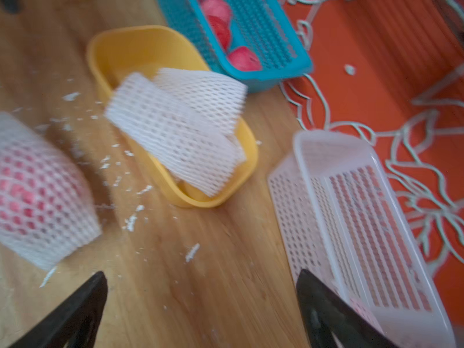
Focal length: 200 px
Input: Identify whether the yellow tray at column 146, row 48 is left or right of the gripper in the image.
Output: left
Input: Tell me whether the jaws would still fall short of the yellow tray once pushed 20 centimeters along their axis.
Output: Yes
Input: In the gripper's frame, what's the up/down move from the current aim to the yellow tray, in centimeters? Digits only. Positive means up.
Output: +10.9
